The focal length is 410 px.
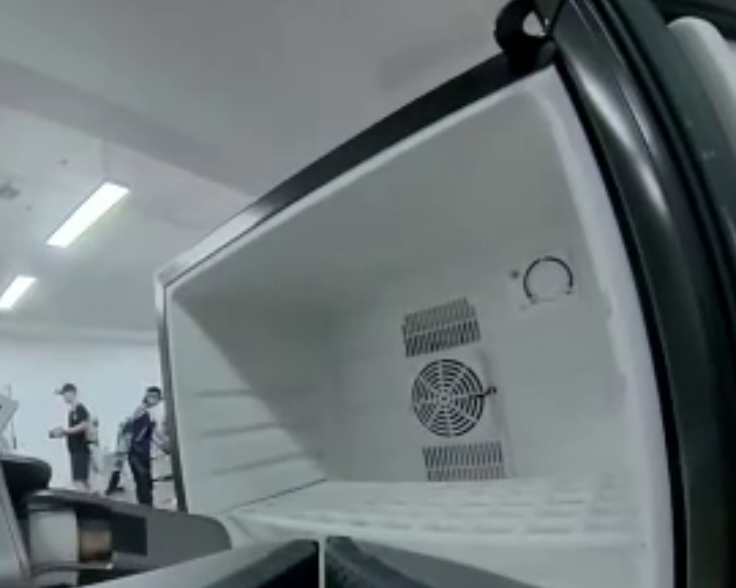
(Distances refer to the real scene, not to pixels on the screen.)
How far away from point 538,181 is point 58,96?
1.476 m

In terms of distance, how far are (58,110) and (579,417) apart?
162.3 centimetres

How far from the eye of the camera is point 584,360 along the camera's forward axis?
1.132ft

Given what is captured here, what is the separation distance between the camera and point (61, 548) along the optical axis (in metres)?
0.109

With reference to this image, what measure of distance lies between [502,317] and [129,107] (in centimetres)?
143.3

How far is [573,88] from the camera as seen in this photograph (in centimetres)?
17.8

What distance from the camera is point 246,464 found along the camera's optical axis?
39.2 cm

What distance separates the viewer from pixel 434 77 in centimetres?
324.2

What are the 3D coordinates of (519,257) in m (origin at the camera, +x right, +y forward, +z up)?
(0.146, 0.392, 0.037)

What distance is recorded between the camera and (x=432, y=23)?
270.9 centimetres

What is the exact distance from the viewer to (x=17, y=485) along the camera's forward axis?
0.114m

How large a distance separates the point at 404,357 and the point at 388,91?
3301 millimetres

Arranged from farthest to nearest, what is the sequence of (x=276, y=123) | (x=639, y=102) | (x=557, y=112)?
(x=276, y=123) → (x=557, y=112) → (x=639, y=102)

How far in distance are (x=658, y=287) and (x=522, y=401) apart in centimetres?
26.9

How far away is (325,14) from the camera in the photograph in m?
2.478

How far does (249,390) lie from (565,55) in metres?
0.396

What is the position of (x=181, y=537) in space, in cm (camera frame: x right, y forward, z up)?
(-8.5, 15.8, -11.2)

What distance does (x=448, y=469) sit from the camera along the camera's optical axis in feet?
1.337

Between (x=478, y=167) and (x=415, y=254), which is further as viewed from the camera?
(x=415, y=254)

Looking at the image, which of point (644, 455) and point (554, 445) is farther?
point (554, 445)

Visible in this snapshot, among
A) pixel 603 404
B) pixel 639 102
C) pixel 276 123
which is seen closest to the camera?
pixel 639 102

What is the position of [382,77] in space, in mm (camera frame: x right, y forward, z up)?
(139, 3120, 1715)

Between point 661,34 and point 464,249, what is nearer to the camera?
point 661,34
